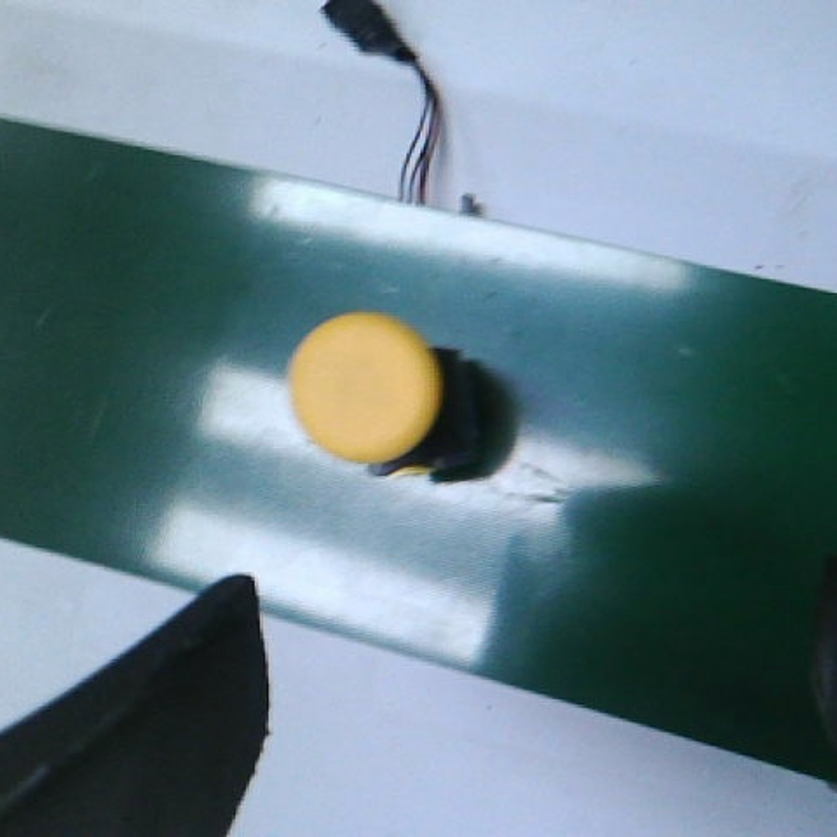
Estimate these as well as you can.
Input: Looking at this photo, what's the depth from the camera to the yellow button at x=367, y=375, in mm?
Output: 193 mm
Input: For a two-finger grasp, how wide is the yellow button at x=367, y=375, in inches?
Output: 1.4 in
